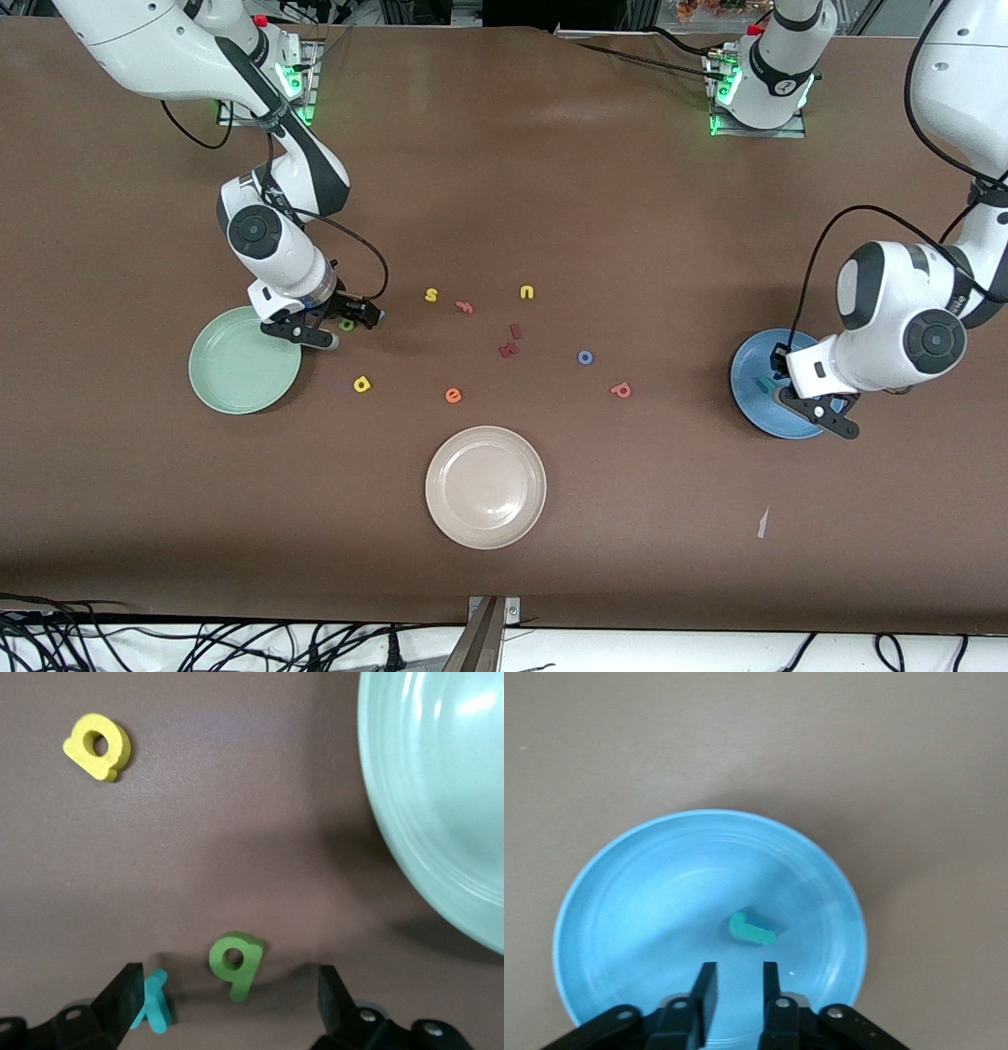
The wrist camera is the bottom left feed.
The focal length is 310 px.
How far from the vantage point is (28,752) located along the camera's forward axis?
14.6cm

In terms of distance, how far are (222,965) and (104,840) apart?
0.279 ft

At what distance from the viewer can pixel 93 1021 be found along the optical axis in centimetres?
10.3

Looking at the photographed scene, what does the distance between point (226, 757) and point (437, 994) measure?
154mm

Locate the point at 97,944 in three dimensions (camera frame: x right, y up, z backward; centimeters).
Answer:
(-8.3, -4.4, -16.0)

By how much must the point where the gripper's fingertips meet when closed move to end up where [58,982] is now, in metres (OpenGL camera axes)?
(-0.097, -0.006, -0.002)

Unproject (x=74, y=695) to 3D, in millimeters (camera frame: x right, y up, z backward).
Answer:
(-83, 77, -140)

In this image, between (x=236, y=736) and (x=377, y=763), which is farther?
(x=236, y=736)

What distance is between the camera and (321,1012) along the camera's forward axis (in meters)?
0.141

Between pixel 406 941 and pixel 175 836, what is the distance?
0.402 feet

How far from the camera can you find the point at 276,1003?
0.157m

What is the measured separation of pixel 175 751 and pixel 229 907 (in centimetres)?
7.8

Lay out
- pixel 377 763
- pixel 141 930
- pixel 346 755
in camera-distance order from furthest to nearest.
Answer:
pixel 141 930
pixel 346 755
pixel 377 763

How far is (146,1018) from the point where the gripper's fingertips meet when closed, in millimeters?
55

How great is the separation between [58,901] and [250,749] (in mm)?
124

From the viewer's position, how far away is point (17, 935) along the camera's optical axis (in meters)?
0.162

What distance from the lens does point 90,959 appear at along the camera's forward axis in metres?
0.162

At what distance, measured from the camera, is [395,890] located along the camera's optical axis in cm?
14.2

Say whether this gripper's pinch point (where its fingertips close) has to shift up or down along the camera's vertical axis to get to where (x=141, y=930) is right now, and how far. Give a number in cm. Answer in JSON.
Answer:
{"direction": "up", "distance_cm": 2.4}

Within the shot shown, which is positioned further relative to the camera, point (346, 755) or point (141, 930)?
point (141, 930)

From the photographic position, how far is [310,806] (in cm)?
13.9

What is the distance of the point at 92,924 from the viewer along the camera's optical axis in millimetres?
158

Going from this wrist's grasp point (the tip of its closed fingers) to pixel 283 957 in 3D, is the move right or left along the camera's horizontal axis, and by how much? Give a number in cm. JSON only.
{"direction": "right", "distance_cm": 2.5}

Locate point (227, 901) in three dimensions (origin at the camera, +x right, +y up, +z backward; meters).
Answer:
(-0.013, -0.019, -0.150)

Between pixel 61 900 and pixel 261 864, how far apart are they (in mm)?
106

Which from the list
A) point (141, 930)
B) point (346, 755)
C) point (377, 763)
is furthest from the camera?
point (141, 930)
